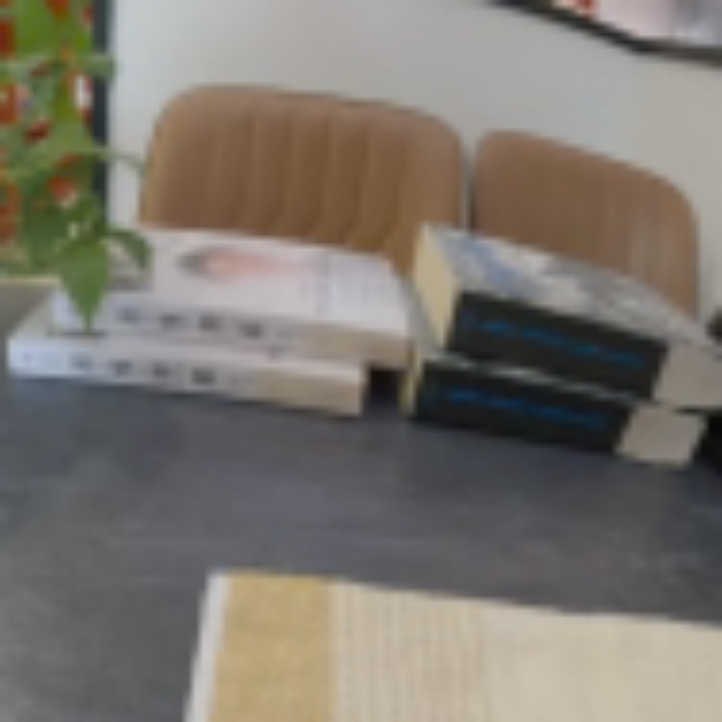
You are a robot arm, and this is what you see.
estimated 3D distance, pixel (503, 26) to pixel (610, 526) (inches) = 50.0
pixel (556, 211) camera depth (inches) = 37.4
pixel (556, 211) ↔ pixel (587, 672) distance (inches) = 32.4
